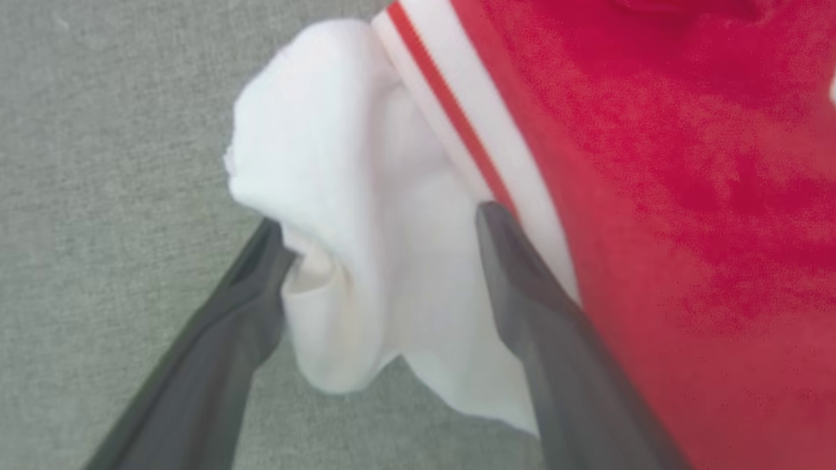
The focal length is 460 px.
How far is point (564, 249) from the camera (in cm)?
10.4
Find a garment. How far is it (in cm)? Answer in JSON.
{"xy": [697, 42], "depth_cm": 10.3}
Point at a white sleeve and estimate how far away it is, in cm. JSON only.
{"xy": [341, 168], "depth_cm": 9.4}
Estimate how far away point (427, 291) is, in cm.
10.6
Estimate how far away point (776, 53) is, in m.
0.10
